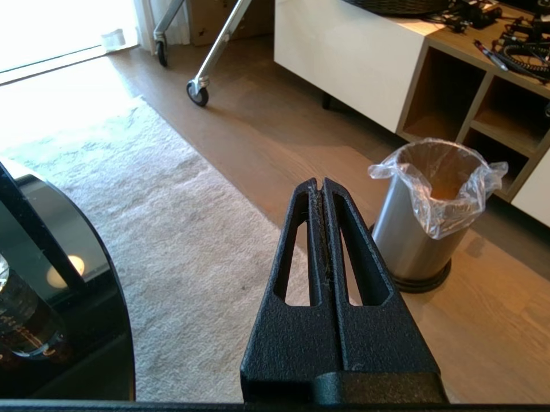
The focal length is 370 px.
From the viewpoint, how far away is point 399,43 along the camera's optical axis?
1.006 m

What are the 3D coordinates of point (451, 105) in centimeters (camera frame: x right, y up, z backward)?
(56.7, 32.5, -119.0)

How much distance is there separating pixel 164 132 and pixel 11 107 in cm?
62.3

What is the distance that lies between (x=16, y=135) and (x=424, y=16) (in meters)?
1.369

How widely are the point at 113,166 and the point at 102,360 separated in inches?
38.19

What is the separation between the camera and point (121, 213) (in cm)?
108.0

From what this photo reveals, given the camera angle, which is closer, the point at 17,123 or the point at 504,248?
the point at 504,248

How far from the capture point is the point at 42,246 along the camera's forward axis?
0.438 metres

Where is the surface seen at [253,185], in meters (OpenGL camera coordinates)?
(-0.066, 0.062, -1.166)

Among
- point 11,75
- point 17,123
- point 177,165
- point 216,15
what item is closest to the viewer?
point 177,165

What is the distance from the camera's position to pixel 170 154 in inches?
49.37

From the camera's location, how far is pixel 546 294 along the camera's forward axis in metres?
0.904

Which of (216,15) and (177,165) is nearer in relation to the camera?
(177,165)

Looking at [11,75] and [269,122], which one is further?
[11,75]

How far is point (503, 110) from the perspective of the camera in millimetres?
955

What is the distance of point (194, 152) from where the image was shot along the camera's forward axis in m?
1.265

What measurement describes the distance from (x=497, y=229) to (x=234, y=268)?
0.747m

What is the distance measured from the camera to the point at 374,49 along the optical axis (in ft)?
3.551

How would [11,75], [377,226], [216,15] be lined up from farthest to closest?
[216,15] > [11,75] > [377,226]

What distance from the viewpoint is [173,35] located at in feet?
5.972

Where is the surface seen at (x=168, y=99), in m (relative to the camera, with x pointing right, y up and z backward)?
(-0.415, 0.417, -1.485)

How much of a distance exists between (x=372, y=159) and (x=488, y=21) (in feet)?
1.632

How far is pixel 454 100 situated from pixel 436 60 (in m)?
0.241
